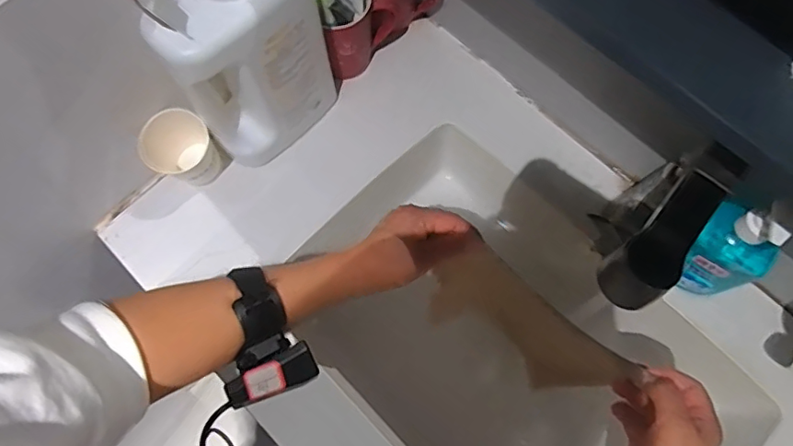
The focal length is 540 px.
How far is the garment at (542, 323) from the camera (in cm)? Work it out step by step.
Opposite edges: (444, 260), (604, 385)
Real size ≈ 20.6 cm
Size in pixels = sqrt((604 - 444)^2 + (385 - 260)^2) = 203 px
Distance = focal length * real size / size in pixels = 540 * 20.6 / 203 = 54.8 cm
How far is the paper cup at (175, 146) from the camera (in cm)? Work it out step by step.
Opposite edges: (137, 152), (219, 152)
Real size ≈ 9.5 cm
Size in pixels = 219 - 137 = 82 px
Distance = focal length * real size / size in pixels = 540 * 9.5 / 82 = 62.6 cm
